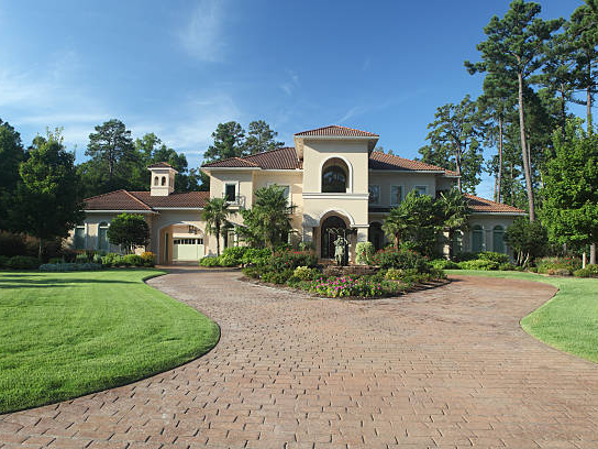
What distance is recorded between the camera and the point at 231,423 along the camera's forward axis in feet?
11.5

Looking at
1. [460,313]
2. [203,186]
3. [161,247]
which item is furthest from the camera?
[203,186]

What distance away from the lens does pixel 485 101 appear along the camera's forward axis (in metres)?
39.6

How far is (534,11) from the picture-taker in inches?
1159

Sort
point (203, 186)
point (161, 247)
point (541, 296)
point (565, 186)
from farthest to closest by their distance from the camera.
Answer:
point (203, 186) → point (161, 247) → point (565, 186) → point (541, 296)

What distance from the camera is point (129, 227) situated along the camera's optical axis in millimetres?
24395

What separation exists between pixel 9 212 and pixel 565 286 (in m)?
27.3

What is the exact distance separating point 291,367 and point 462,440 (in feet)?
8.11

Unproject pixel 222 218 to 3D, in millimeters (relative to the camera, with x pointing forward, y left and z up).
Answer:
(25171, 5297, 421)

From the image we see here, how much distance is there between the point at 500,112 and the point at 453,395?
4379 centimetres

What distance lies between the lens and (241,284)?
1483cm

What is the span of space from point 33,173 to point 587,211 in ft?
94.9

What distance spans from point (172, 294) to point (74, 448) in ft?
29.8

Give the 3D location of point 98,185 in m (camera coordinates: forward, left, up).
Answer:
(42.25, 23.41, 4.56)

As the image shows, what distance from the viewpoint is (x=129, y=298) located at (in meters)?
9.77

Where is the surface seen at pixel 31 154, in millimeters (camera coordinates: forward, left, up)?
(20315, 15043, 3924)

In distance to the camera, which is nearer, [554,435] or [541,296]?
[554,435]

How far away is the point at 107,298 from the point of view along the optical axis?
31.3 ft

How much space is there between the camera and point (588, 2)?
81.9 feet

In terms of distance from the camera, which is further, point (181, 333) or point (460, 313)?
point (460, 313)

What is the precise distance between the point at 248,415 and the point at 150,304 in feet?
20.8

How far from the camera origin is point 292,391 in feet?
14.2

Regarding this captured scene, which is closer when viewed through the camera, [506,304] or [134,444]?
[134,444]
